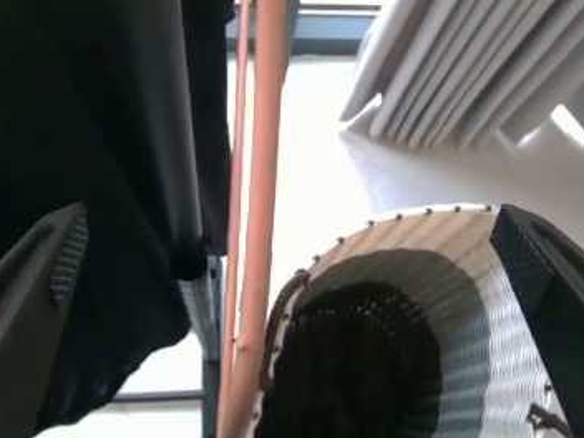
Depth comparison of the spot at 558,196 and the spot at 569,17: the farther is the spot at 558,196.
Measured in 3D, the distance from the spot at 569,17 to the spot at 551,184 is 2.0 feet.
In camera coordinates, the spot at 551,184 has a depth of 5.1 feet.
Straight-line distance, the spot at 359,191 to the spot at 558,196: 1.9 feet.
From where the picture was taken, the spot at 359,191 is about 4.7 feet away.
